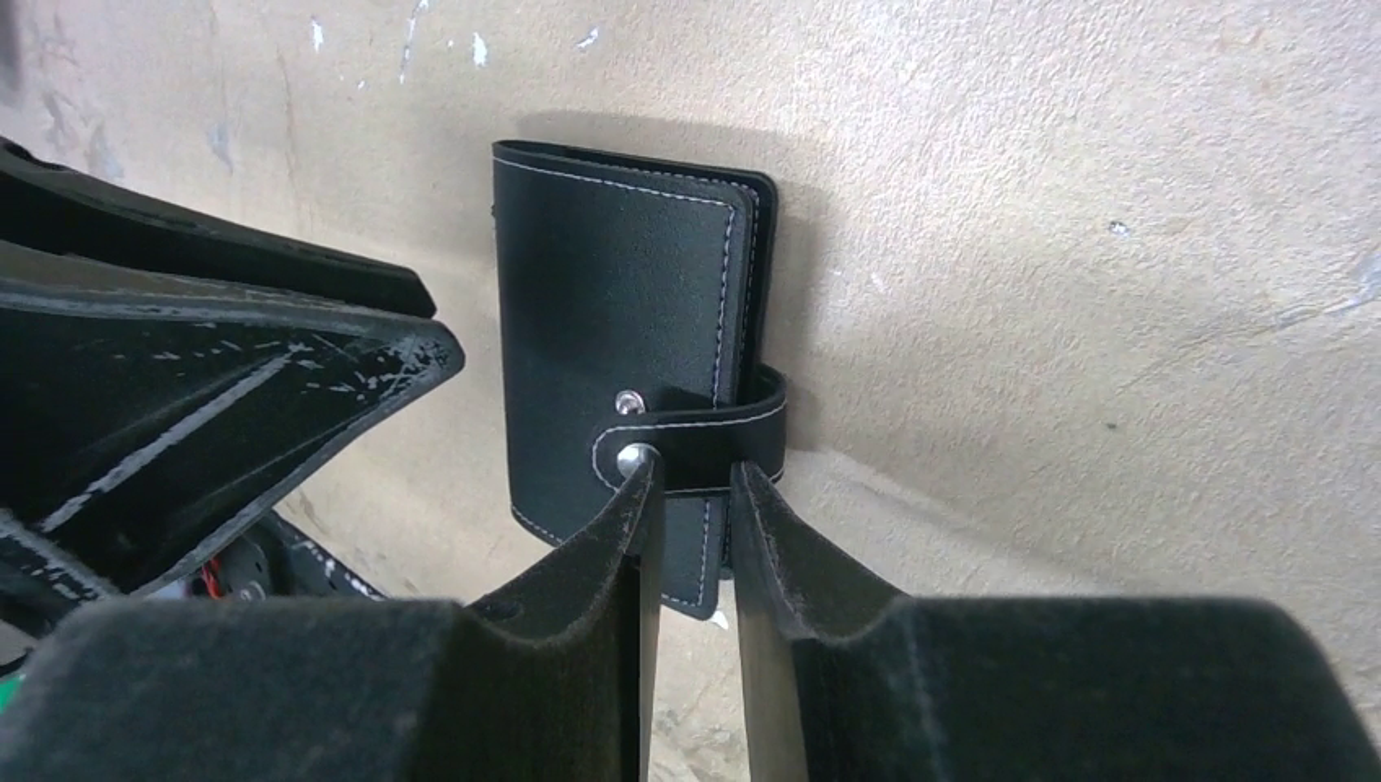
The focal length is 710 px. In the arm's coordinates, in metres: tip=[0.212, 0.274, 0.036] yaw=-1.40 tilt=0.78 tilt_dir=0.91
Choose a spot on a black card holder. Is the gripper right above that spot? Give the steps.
Black card holder: pixel (635, 237)
Going straight down, the gripper lands at: (701, 471)
Error right in the image ≈ -0.021 m
Error up in the image ≈ 0.046 m
Image right, in the arm's axes = (cos(yaw), sin(yaw)) = (cos(-1.40), sin(-1.40)) = (0.170, -0.985)
Image up, in the arm's axes = (-sin(yaw), cos(yaw)) = (0.985, 0.170)
Move = error right × image right + error up × image up = -0.021 × (0.170, -0.985) + 0.046 × (0.985, 0.170) = (0.042, 0.029) m
Goal = tip + move = (0.212, 0.274) + (0.042, 0.029) = (0.254, 0.303) m
Distance to move = √(0.042² + 0.029²) = 0.051 m
Lined up (within 0.02 m)? 0.051 ≥ 0.02, so no
